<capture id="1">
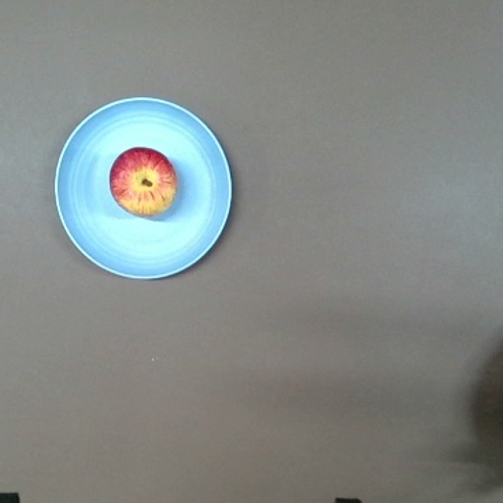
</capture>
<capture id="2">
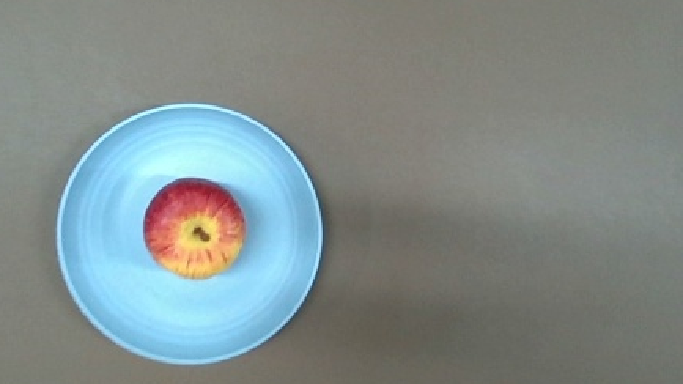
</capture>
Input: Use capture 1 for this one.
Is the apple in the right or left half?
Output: left
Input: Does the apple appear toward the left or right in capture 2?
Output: left
